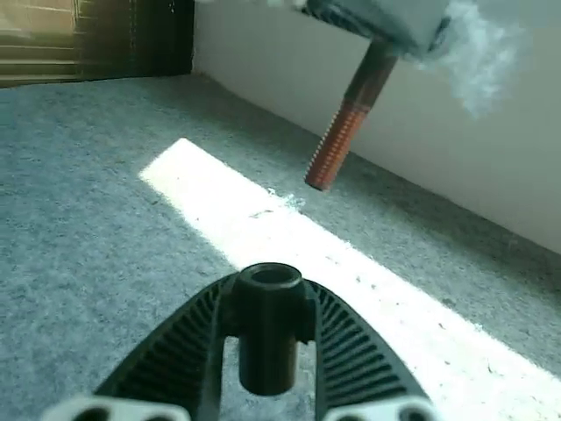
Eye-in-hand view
> wondering how long the copper bolt located at x=374, y=69 is
Roughly is fine. Reply in plain English.
In real life, the copper bolt located at x=374, y=69 is about 5 cm long.
